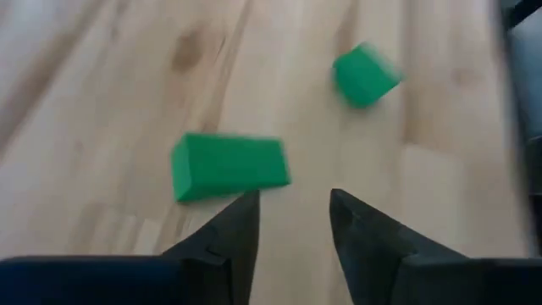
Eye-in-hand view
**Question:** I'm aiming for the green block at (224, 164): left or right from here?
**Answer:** left

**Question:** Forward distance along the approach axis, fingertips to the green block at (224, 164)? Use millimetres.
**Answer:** 43mm

